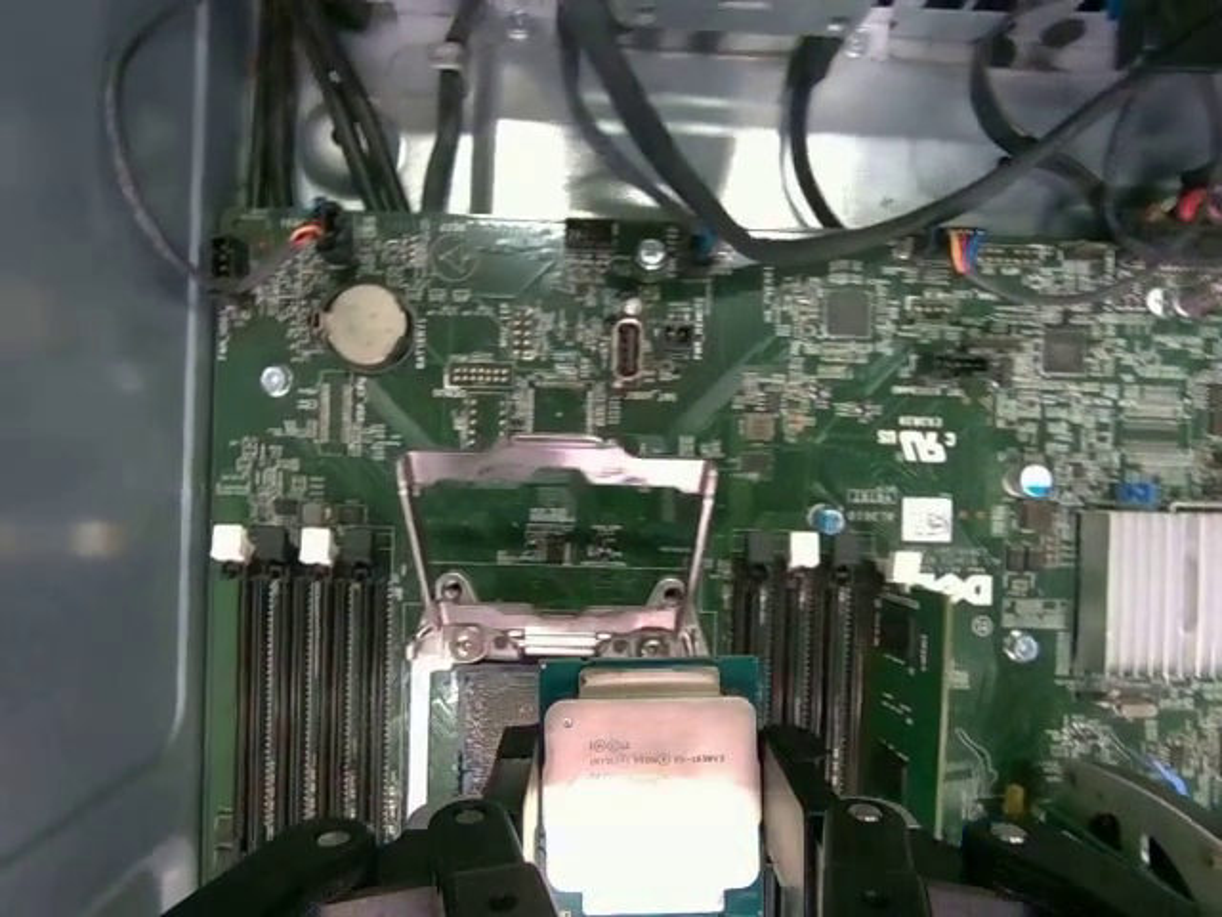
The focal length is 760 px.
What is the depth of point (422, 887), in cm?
9.9
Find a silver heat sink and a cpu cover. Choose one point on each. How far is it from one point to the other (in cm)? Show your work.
Silver heat sink: at (1150, 587), depth ≈ 18.8 cm
Cpu cover: at (554, 465), depth ≈ 19.4 cm
Difference across the image ≈ 15.3 cm
Depth difference = 19.4 − 18.8 = 0.6 cm
Total distance = √(difference across the image² + depth difference²) = √(15.3² + 0.6²) = 15.3 cm
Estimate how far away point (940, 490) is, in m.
0.20
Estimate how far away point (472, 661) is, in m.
0.19
